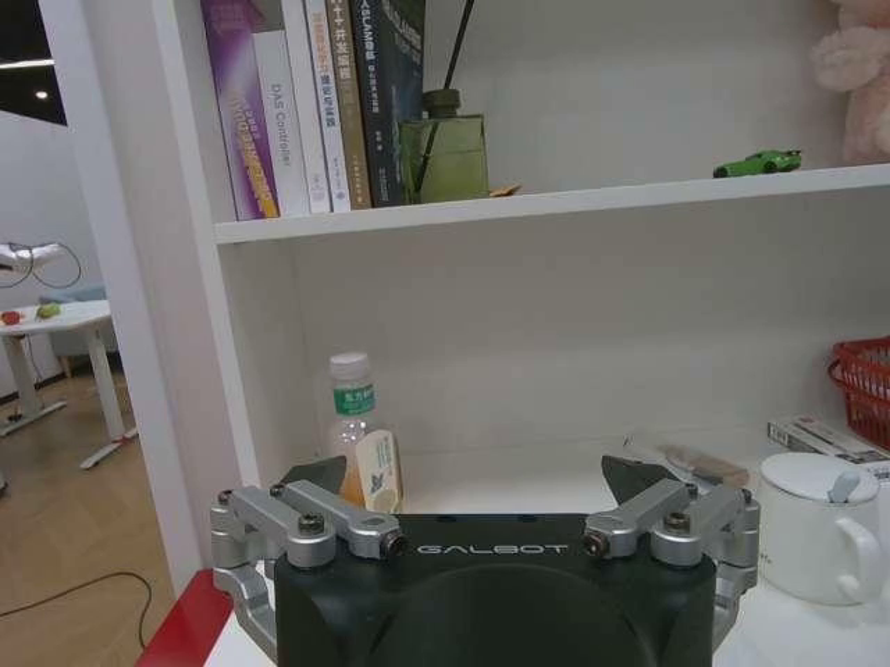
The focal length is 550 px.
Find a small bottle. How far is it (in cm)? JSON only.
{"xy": [353, 438], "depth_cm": 54.8}
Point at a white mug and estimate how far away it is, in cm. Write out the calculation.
Pixel: (821, 525)
Endpoints: (816, 453), (826, 604)
Size in pixels = sqrt((826 - 816)^2 + (604 - 453)^2) = 151 px
Physical size: about 12.4 cm
Depth = focal length * physical size / size in pixels = 550 * 12.4 / 151 = 45.2 cm
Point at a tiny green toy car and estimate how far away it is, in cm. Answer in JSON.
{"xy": [758, 163], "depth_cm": 55.0}
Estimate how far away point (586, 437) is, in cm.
79.0
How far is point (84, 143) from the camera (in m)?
0.691
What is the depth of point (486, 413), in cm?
78.0
